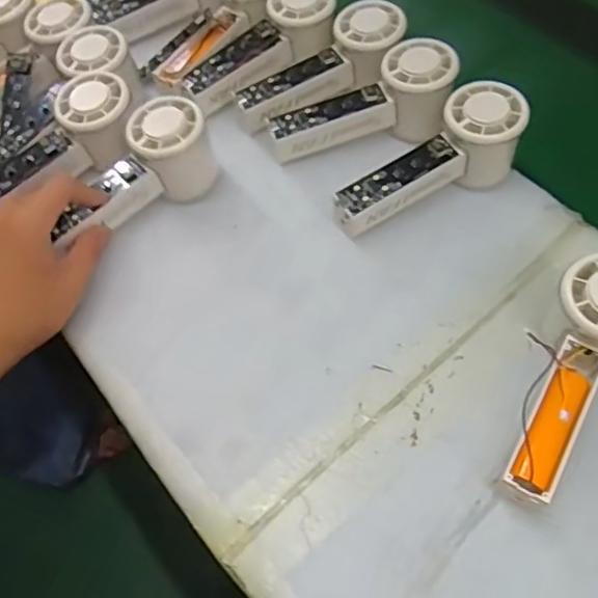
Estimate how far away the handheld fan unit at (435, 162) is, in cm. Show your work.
Edges: (350, 237), (520, 92)
Physical span: about 16.5 cm
Apparent span = sqrt((520 - 350)^2 + (237 - 92)^2) = 223 px
Focal length: about 630 px
Depth = focal length * physical span / apparent span = 630 * 16.5 / 223 = 46.6 cm
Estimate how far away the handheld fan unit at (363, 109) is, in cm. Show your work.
Edges: (280, 163), (458, 56)
Physical span: about 16.4 cm
Apparent span = sqrt((458 - 280)^2 + (163 - 56)^2) = 208 px
Depth = focal length * physical span / apparent span = 630 * 16.4 / 208 = 49.7 cm
